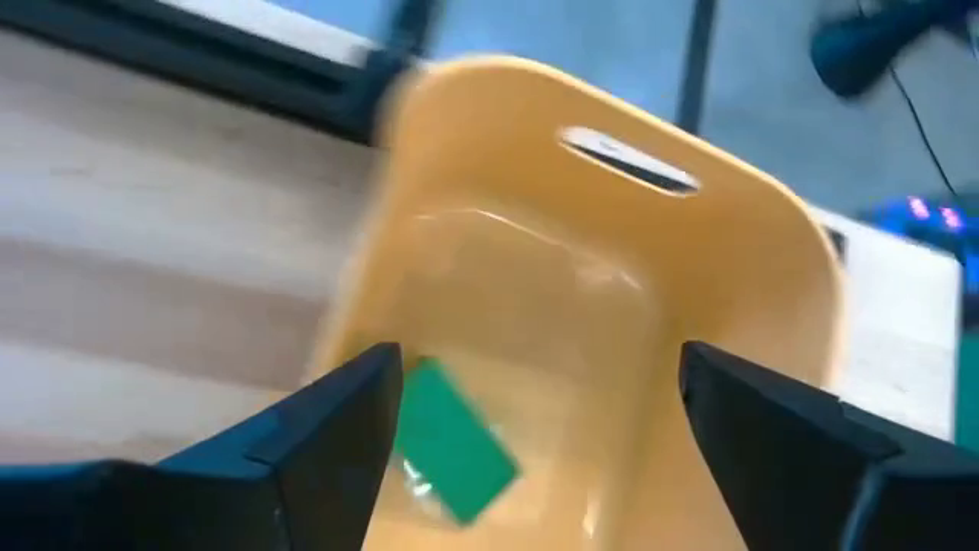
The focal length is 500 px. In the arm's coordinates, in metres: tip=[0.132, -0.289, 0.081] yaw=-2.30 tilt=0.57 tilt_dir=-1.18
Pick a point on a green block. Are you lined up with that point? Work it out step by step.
Green block: pixel (452, 436)
Spot straight below the gripper: (466, 358)
Error right in the picture ≈ -0.009 m
Error up in the picture ≈ -0.026 m
Picture right, in the arm's axes = (cos(yaw), sin(yaw)) = (cos(-2.30), sin(-2.30)) = (-0.666, -0.746)
Picture up, in the arm's axes = (-sin(yaw), cos(yaw)) = (0.746, -0.666)
Move = error right · picture right + error up · picture up = -0.009 · (-0.666, -0.746) + (-0.026) · (0.746, -0.666) = (-0.013, 0.024) m
Goal = tip + move = (0.132, -0.289) + (-0.013, 0.024) = (0.119, -0.265) m
Length of the move = √((-0.013)² + 0.024²) = 0.027 m
Lined up (within 0.02 m)? 0.027 ≥ 0.02, so no
